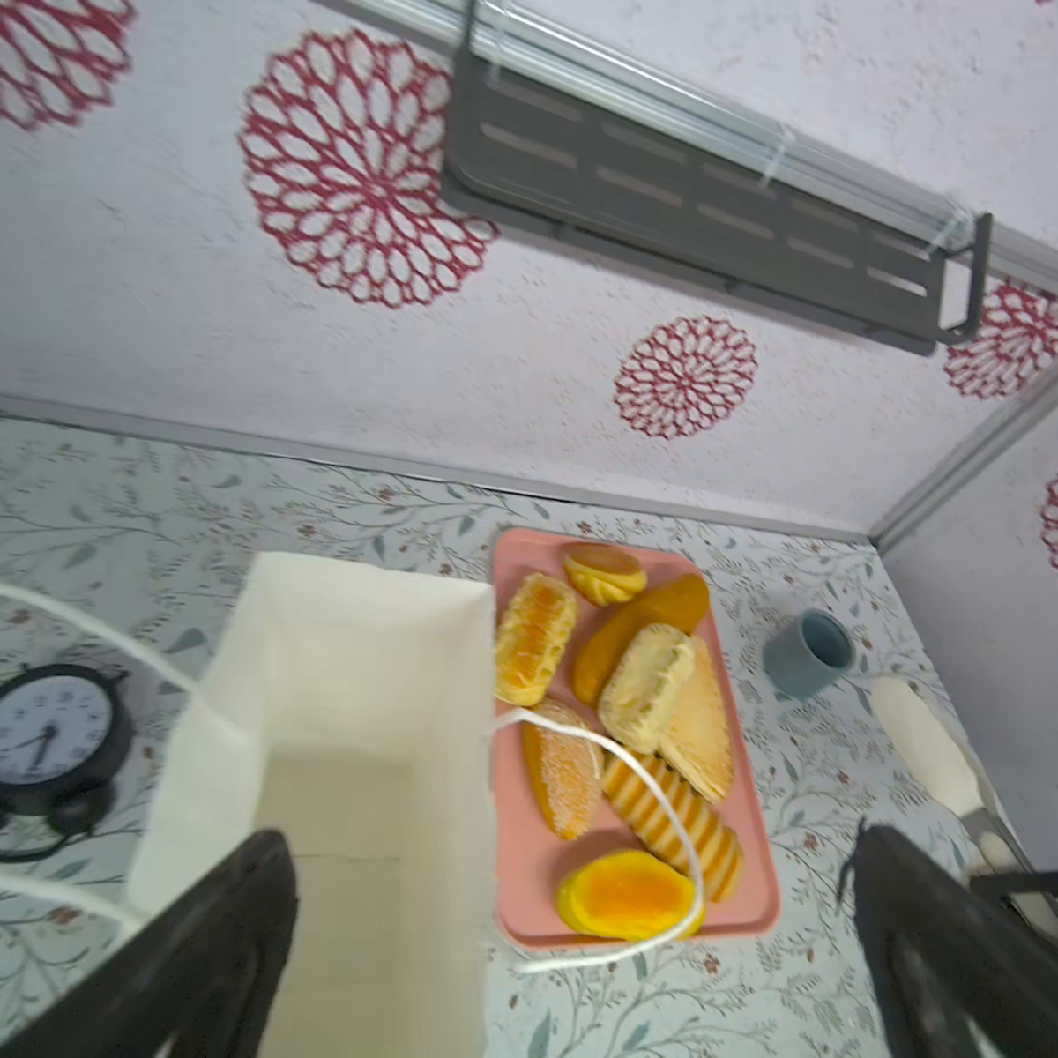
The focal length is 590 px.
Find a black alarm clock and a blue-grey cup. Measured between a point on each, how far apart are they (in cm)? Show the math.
Black alarm clock: pixel (46, 736), depth: about 40.5 cm
Blue-grey cup: pixel (810, 651), depth: about 64.5 cm
Gap in the image plane: about 61.5 cm
Depth gap = 64.5 - 40.5 = 24.0 cm
Distance = sqrt(gap in the image plane^2 + depth gap^2) = sqrt(61.5^2 + 24.0^2) = 66.0 cm
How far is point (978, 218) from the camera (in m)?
0.54
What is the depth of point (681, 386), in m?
0.70
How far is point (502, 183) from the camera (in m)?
0.39
